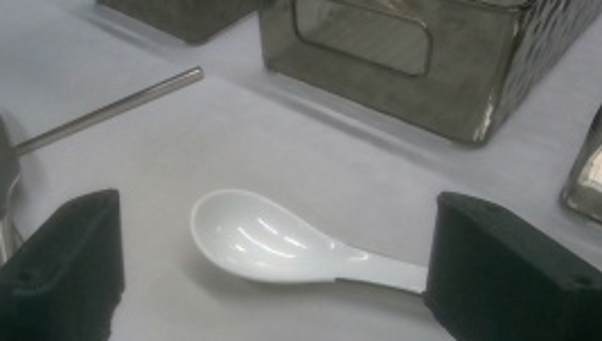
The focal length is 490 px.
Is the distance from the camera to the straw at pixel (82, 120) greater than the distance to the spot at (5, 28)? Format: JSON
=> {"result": false}
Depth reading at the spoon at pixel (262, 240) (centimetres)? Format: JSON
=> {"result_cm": 21.3}
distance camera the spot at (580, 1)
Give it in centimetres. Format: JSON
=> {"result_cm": 29.4}
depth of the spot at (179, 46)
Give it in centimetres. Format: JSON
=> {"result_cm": 36.3}
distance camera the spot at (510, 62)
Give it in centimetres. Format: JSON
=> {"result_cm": 23.6}
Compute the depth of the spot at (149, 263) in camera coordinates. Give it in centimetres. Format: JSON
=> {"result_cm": 21.9}
